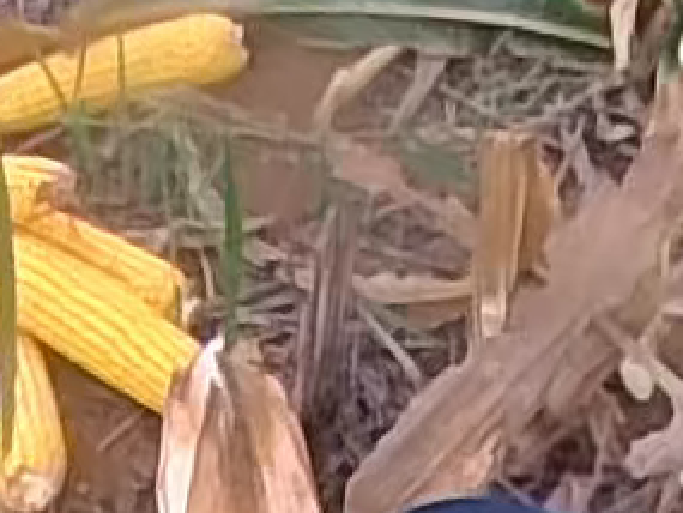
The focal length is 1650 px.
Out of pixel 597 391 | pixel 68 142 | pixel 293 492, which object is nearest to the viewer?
pixel 293 492

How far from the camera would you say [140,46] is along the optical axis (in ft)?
4.06

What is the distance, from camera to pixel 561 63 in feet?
4.22

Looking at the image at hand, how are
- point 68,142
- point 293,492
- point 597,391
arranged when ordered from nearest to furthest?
point 293,492
point 597,391
point 68,142

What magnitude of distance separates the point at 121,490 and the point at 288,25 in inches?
16.64

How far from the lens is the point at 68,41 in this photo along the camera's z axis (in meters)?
1.23

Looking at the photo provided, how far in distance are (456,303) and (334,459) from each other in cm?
12.2

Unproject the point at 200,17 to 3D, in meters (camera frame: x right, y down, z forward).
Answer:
(-0.107, -0.182, 1.252)

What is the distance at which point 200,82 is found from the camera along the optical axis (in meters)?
1.25

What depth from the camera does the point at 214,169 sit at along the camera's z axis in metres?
1.20

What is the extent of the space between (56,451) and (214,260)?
228 mm

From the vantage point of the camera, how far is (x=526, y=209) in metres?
0.88

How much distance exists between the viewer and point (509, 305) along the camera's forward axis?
87.4 centimetres

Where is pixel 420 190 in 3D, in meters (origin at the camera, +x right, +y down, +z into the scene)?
(0.055, -0.046, 1.172)

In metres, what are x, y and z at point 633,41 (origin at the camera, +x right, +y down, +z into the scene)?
(0.206, -0.153, 1.206)

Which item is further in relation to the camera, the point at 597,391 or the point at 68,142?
the point at 68,142

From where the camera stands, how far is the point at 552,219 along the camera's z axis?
889 millimetres

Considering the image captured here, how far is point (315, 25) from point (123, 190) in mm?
204

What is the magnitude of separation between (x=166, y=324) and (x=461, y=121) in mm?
323

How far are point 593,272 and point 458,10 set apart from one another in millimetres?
427

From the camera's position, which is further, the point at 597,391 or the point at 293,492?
the point at 597,391

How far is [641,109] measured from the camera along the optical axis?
123.3 cm
